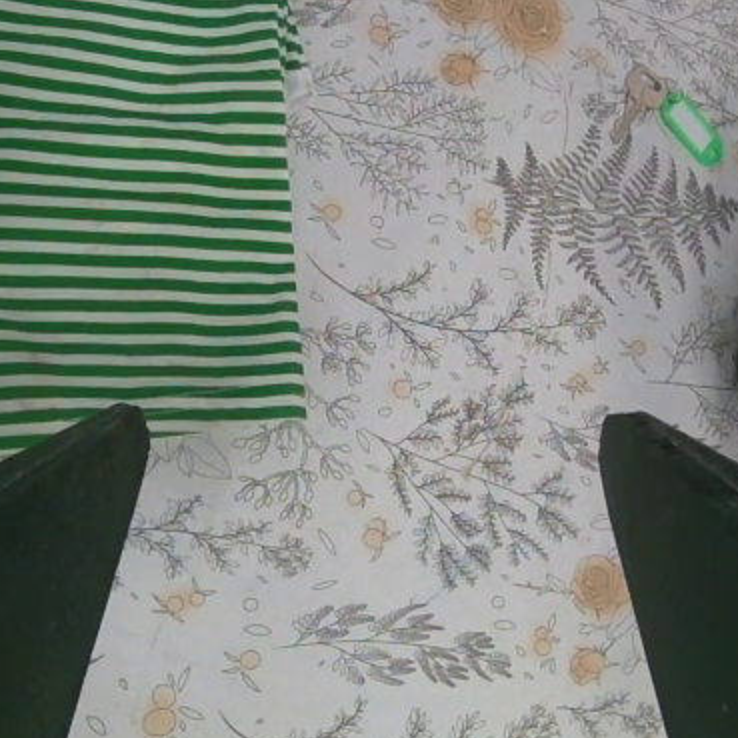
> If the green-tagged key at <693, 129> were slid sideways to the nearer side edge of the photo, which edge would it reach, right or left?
right
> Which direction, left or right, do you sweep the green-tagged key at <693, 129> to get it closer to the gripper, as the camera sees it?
left
